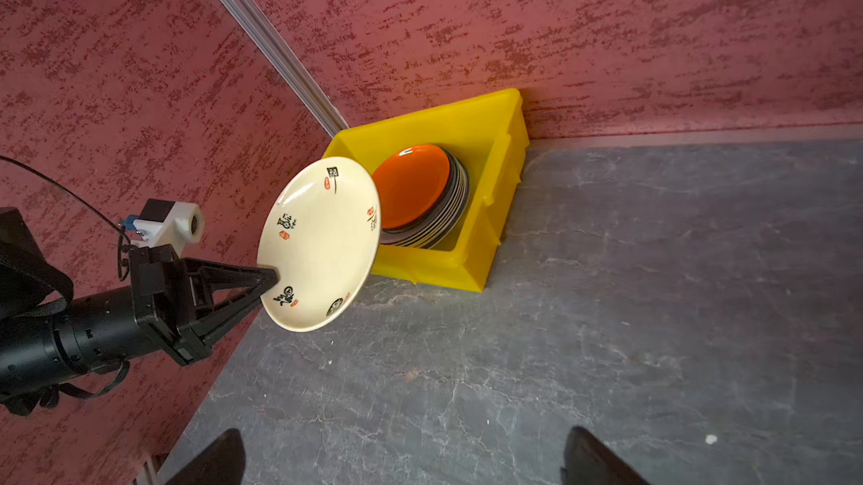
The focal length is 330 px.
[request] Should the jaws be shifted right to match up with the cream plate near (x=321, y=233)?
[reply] no
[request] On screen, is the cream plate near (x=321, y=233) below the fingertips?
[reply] no
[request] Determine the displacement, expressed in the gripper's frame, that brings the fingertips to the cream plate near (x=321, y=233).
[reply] left: 7.1 cm; down: 3.0 cm; forward: 23.6 cm
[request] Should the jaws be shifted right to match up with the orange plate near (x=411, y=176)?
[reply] yes
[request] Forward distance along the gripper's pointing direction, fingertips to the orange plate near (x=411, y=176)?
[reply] 44.1 cm
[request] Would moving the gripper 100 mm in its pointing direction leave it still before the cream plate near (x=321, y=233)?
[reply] yes
